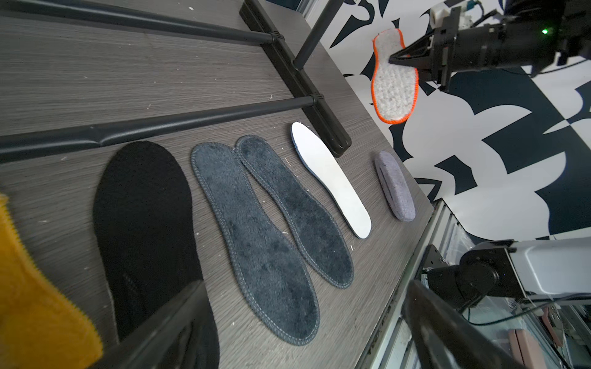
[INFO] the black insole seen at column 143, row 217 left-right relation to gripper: left
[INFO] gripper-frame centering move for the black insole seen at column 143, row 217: 5.8 in left, 1.2 in down
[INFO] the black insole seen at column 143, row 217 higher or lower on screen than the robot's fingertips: higher
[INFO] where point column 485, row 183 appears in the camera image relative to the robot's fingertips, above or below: above
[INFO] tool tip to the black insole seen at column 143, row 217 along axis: 3.7 in
